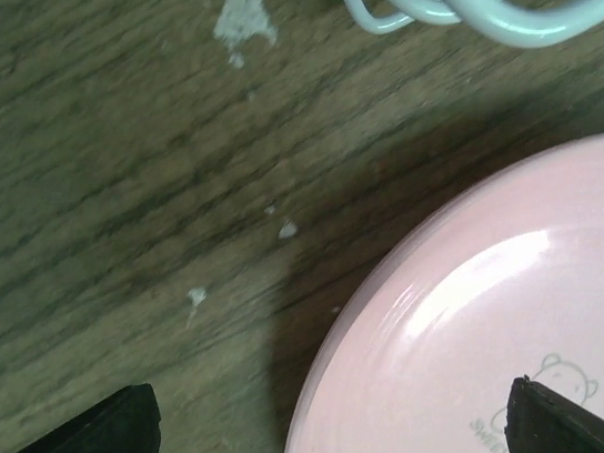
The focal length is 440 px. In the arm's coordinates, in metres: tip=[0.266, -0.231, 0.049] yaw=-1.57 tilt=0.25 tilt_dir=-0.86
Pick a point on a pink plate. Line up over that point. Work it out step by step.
Pink plate: at (543, 277)
Where the gripper would land: (317, 355)
Gap right in the picture ≈ 0.078 m
Gap up in the picture ≈ 0.009 m
Picture right, in the arm's axes = (cos(yaw), sin(yaw)) = (cos(-1.57), sin(-1.57)) = (0.001, -1.000)
Picture up, in the arm's axes = (-sin(yaw), cos(yaw)) = (1.000, 0.001)
Move = gap right × picture right + gap up × picture up = 0.078 × (0.001, -1.000) + 0.009 × (1.000, 0.001) = (0.009, -0.078) m
New position = tip + move = (0.266, -0.231) + (0.009, -0.078) = (0.275, -0.309) m
Distance to move = √(0.009² + (-0.078)²) = 0.079 m
Lined up to begin with (within 0.02 m)? 0.079 ≥ 0.02, so no
